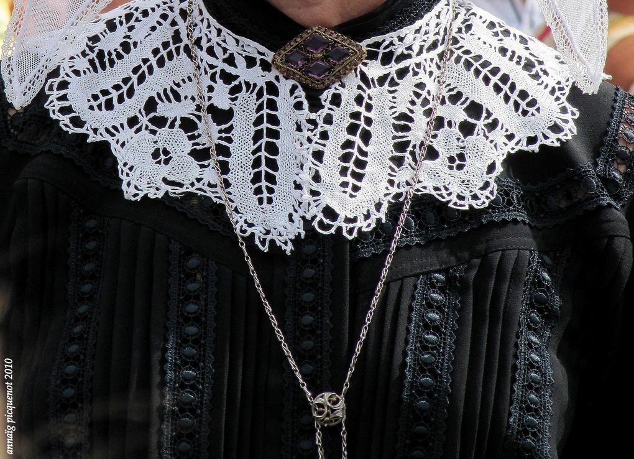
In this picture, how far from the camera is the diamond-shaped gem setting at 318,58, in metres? Maybe 0.759 metres.
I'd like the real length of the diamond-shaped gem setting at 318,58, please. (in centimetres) Approximately 5.7 centimetres.
